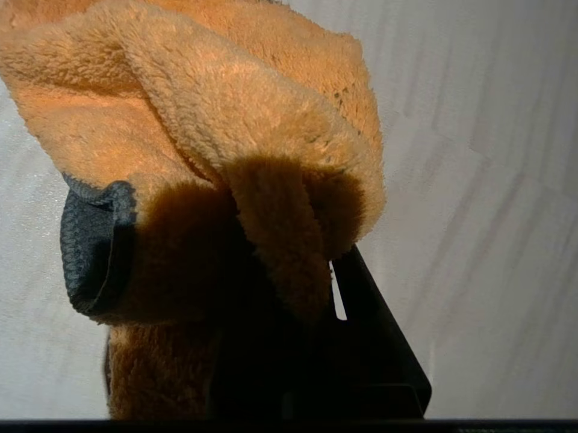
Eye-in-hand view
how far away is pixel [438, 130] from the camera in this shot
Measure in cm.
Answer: ~17.9 cm
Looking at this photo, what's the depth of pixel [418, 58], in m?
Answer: ~0.178 m
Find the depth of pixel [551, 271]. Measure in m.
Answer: ~0.191 m
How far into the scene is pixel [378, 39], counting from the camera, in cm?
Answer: ~17.3 cm
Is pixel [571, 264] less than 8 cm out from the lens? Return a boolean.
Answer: false
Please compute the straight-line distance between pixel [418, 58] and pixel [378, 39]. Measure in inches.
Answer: ~0.8 in
